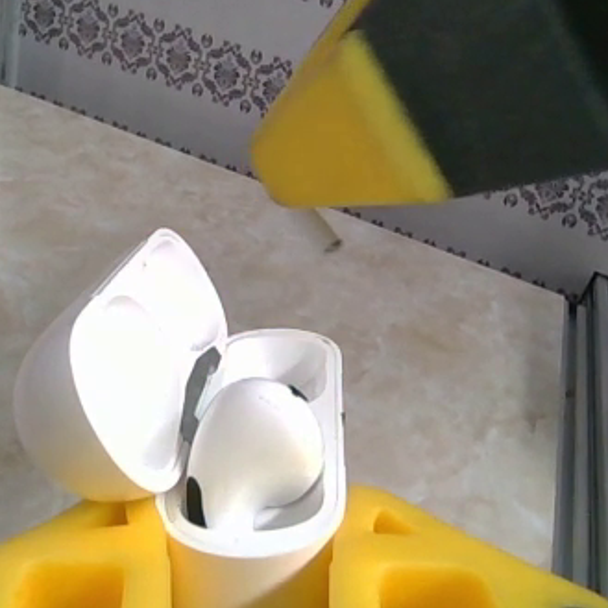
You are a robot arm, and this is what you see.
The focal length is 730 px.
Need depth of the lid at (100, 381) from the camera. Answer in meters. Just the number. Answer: 0.076
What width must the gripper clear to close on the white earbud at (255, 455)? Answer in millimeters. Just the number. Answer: 15
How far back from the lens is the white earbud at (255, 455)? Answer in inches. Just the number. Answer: 3.1
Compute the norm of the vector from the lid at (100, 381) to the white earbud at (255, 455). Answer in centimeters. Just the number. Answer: 1.8
